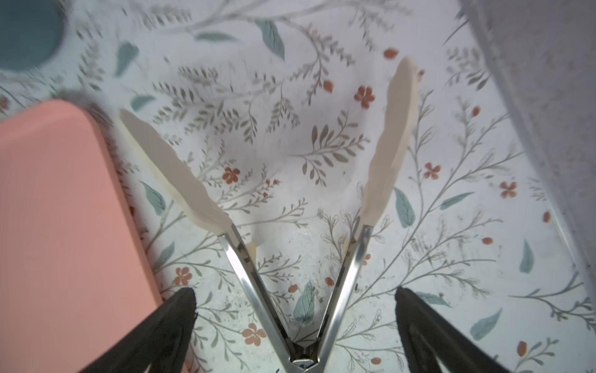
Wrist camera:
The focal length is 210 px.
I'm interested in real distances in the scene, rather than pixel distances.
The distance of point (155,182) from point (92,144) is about 6.1cm.
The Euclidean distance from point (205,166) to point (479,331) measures 25.8cm.
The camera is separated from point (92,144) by 17.7cm.
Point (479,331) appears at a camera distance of 16.8cm.
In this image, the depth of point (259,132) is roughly 17.6cm.
